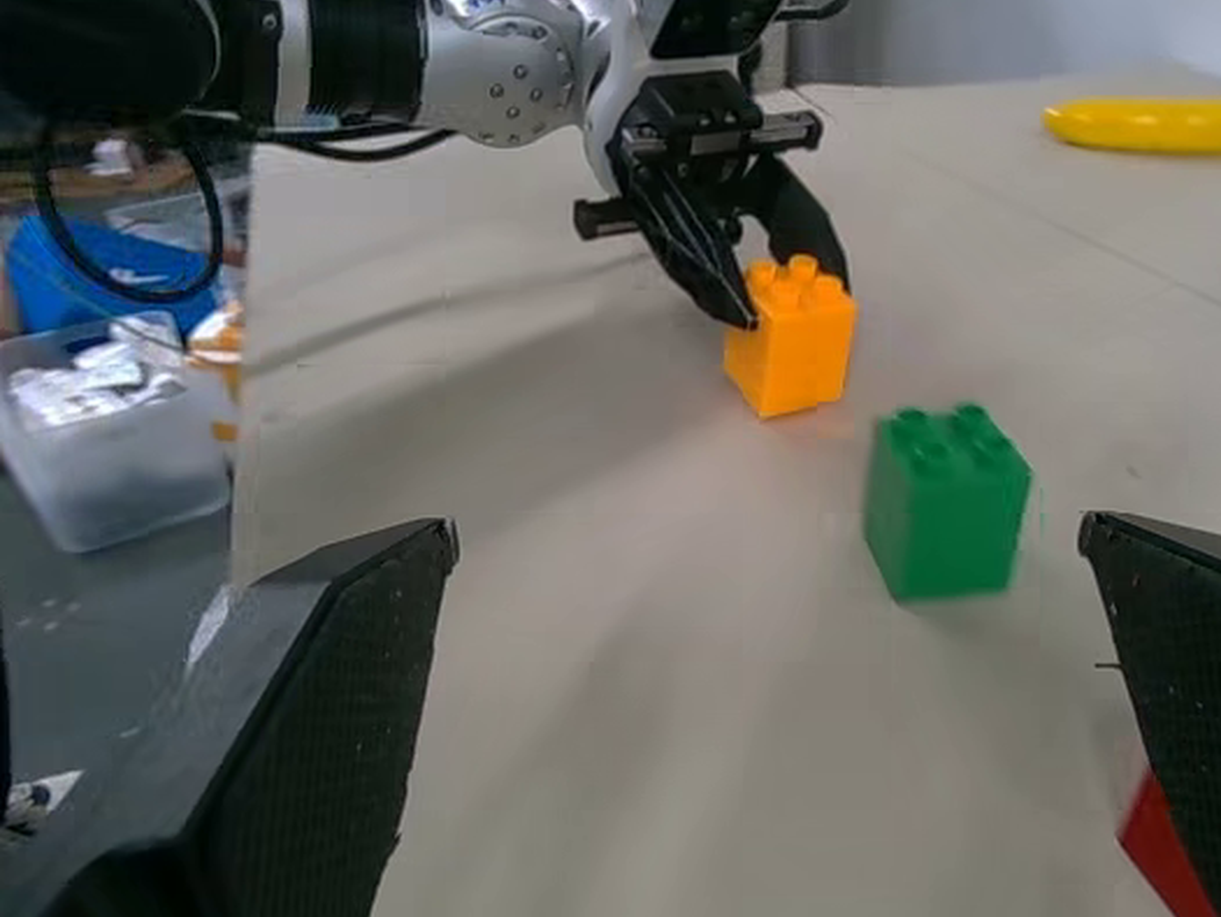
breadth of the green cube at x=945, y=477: 41 millimeters.
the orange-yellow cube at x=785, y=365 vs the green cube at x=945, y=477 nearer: The green cube.
